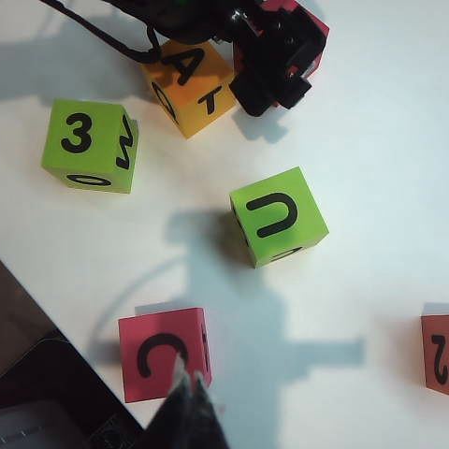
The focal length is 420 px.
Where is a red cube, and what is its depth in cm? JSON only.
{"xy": [152, 337], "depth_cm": 26.8}
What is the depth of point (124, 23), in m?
0.37
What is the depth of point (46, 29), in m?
0.38
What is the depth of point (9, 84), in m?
0.36
